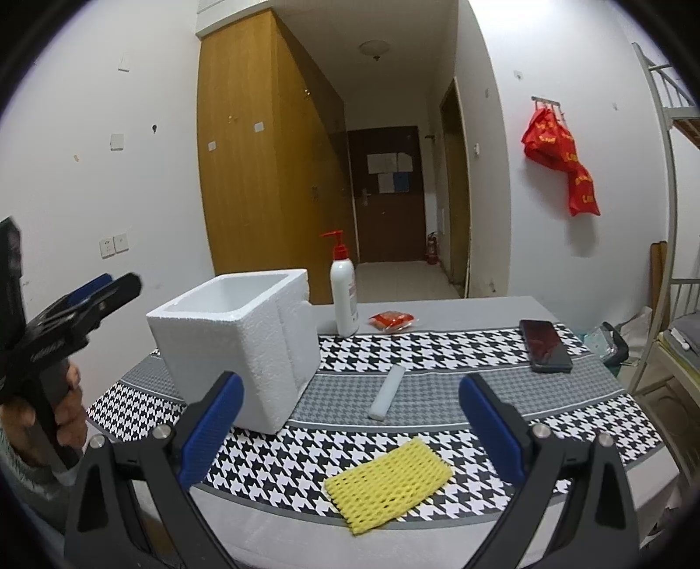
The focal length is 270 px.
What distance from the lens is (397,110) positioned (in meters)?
3.146

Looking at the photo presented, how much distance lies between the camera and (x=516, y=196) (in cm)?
111.1

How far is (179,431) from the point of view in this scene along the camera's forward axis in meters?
0.066

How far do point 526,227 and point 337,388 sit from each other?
1.320 metres

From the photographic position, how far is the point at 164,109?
1001mm

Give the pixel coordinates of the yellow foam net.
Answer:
(388, 485)

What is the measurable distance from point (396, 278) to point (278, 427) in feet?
10.159

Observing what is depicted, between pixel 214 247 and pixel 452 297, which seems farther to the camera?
pixel 452 297

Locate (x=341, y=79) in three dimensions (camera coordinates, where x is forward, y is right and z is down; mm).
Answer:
(2495, -106, -2686)

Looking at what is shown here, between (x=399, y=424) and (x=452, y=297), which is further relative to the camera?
(x=452, y=297)

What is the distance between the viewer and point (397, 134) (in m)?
3.299

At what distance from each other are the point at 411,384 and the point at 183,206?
1.635 metres

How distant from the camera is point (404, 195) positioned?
142.79 inches

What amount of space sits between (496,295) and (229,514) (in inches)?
65.91

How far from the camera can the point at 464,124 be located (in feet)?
5.323

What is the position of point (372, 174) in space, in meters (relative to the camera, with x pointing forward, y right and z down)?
(3.589, 0.324, -1.789)

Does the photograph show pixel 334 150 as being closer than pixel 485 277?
No

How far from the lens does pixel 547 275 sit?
120.8cm
